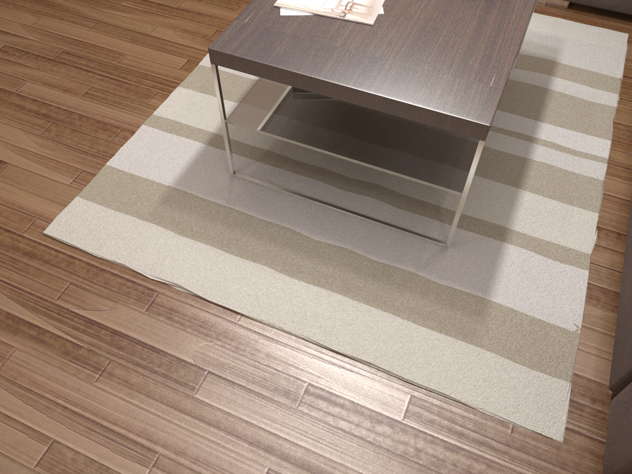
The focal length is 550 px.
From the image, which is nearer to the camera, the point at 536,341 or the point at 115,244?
the point at 536,341

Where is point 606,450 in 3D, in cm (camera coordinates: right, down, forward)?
(74, 55, 140)

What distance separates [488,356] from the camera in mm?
1643

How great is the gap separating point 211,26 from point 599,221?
77.0 inches

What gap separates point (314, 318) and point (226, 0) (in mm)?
1906

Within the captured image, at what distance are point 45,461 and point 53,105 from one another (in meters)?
1.51

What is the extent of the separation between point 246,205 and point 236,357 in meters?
0.59

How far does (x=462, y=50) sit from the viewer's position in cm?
164

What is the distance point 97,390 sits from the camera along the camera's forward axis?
62.4 inches

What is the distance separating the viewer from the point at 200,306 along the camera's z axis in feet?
5.75

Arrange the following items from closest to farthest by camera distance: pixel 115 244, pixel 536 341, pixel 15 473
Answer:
pixel 15 473
pixel 536 341
pixel 115 244

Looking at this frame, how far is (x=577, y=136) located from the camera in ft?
7.28

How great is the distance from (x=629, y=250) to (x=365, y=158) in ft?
2.96

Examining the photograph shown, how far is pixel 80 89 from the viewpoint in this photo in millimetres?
2401

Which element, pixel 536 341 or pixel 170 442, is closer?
pixel 170 442

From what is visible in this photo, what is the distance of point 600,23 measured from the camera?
2713 mm

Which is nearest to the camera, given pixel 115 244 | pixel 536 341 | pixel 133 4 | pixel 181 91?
pixel 536 341

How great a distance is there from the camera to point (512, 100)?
7.71 ft

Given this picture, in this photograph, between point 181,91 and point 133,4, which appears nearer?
point 181,91

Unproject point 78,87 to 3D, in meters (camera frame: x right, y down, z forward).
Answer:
(-1.05, -0.66, 2.41)

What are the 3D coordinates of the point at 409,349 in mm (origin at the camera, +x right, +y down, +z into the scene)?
(283, 339, 1654)

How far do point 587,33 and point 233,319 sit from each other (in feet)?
7.26

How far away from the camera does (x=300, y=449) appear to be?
1.49 m
